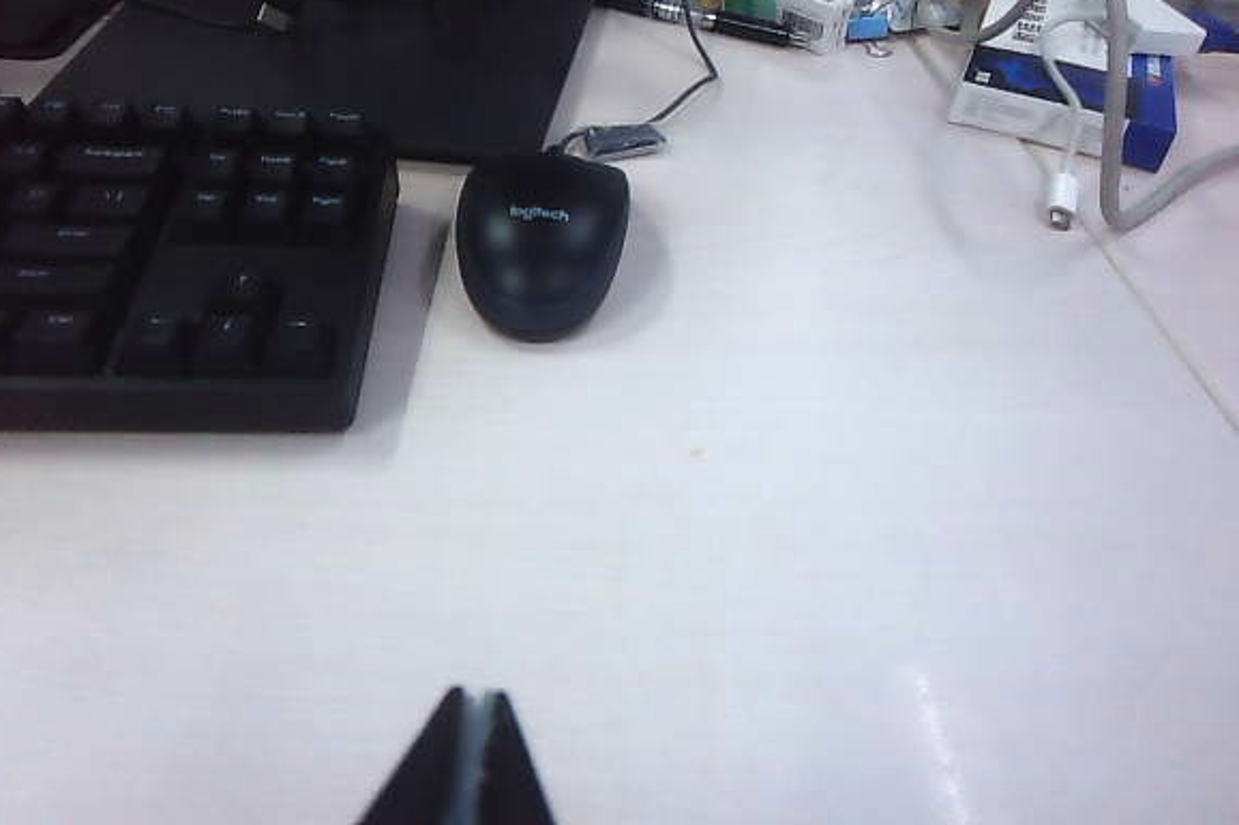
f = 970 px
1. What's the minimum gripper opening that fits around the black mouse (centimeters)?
6 centimeters
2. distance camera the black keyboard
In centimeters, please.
30 centimeters
